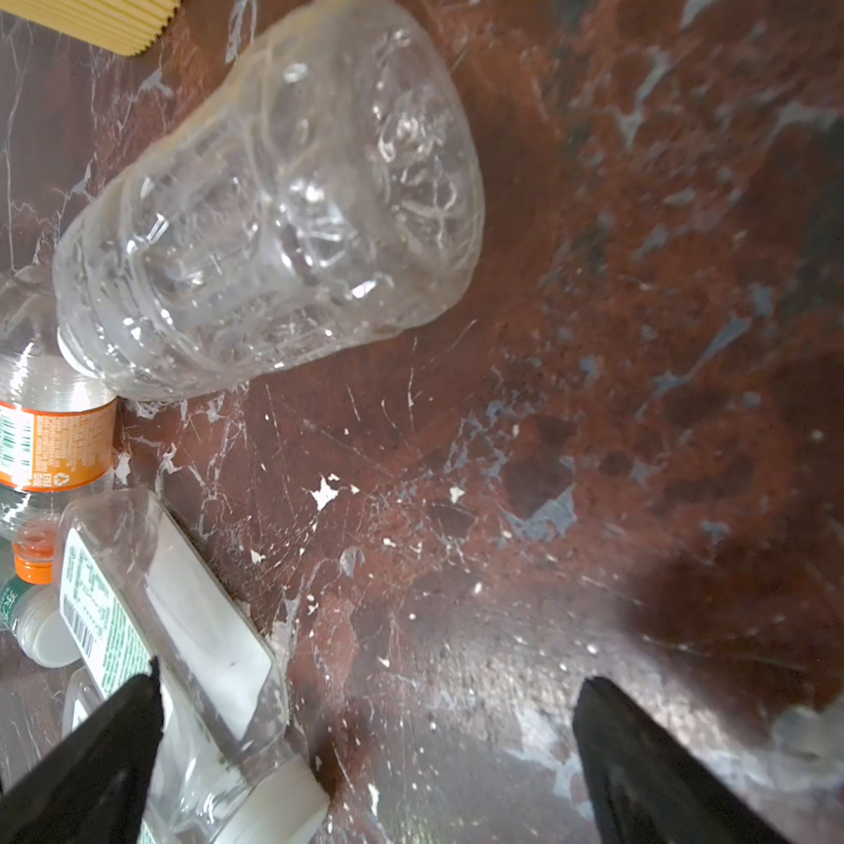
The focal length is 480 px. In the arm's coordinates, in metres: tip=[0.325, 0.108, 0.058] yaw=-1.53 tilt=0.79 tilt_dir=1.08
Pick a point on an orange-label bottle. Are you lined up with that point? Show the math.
Orange-label bottle: pixel (44, 452)
Going straight down, the gripper lands at: (473, 605)
Error right in the image ~ -0.195 m
Error up in the image ~ 0.026 m
Image right, in the arm's axes = (cos(yaw), sin(yaw)) = (cos(-1.53), sin(-1.53)) = (0.041, -0.999)
Image up, in the arm's axes = (-sin(yaw), cos(yaw)) = (0.999, 0.041)
Move = error right * image right + error up * image up = -0.195 * (0.041, -0.999) + 0.026 * (0.999, 0.041) = (0.018, 0.196) m
New position = tip + move = (0.325, 0.108) + (0.018, 0.196) = (0.343, 0.304) m
Distance to move = sqrt(0.018**2 + 0.196**2) = 0.197 m
Lined up (within 0.02 m)? 0.197 >= 0.02, so no
